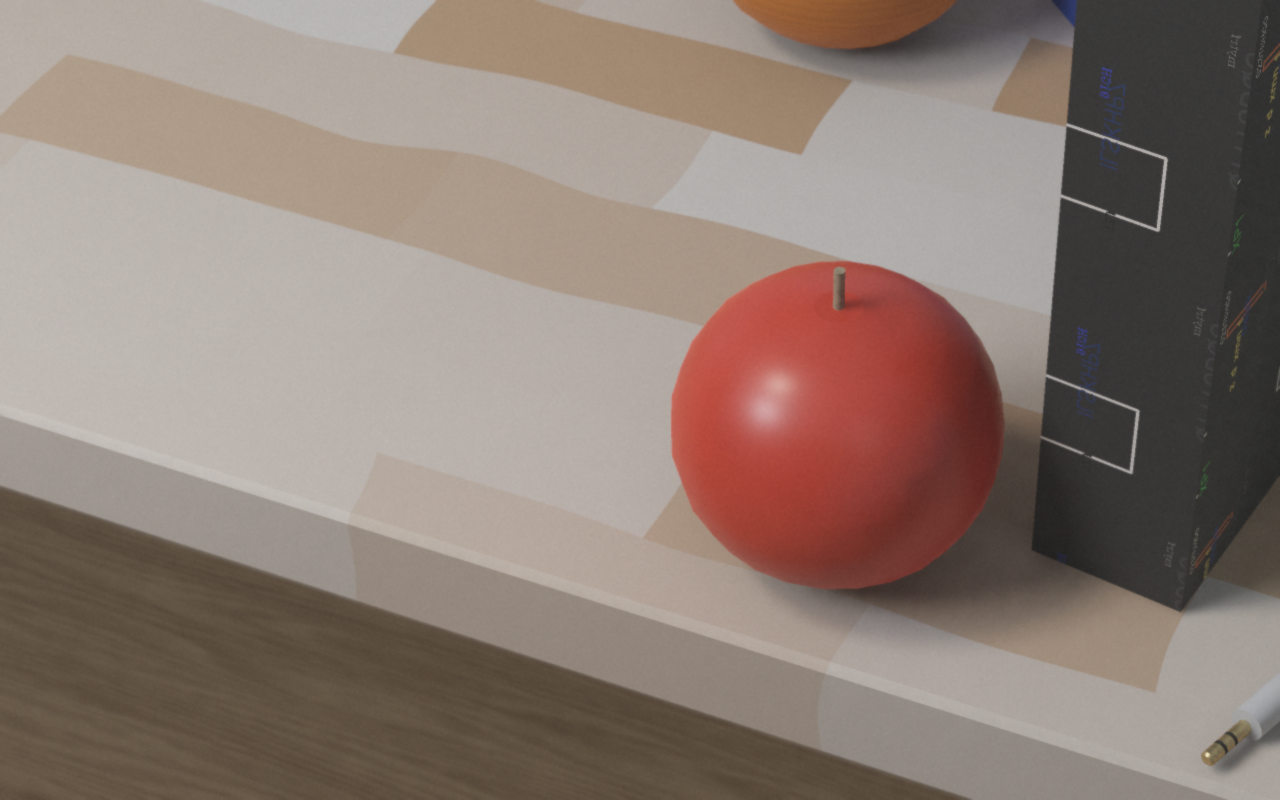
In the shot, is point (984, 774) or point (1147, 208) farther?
point (984, 774)

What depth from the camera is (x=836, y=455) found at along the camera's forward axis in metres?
0.617

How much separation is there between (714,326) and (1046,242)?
5.74 inches

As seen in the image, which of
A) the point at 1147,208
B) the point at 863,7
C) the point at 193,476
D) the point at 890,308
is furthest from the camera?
the point at 863,7

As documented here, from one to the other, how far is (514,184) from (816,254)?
0.283ft

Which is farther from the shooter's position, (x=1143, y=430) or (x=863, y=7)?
(x=863, y=7)

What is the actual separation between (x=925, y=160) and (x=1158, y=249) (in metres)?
0.194

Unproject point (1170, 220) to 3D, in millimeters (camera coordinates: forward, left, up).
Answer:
(588, -108, 36)

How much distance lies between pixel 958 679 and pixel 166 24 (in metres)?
0.337

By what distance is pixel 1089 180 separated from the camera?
0.594 meters

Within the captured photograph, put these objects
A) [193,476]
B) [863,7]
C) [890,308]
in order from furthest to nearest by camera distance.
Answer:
[863,7] > [193,476] > [890,308]

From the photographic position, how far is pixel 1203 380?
60.8 centimetres

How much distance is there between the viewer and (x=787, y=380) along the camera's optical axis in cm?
62.1

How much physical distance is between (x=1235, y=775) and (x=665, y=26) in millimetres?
311

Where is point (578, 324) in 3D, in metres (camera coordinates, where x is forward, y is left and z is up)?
(0.736, 0.016, 0.019)

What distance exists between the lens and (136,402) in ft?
2.359

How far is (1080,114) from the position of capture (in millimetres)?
586

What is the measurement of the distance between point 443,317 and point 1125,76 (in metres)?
0.226

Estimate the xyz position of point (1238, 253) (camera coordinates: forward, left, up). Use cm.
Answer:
(59.1, -12.2, 3.0)

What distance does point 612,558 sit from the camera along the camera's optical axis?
67.3cm

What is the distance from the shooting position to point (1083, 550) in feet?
2.163

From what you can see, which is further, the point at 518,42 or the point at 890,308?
the point at 518,42

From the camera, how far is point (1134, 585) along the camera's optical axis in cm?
65.6
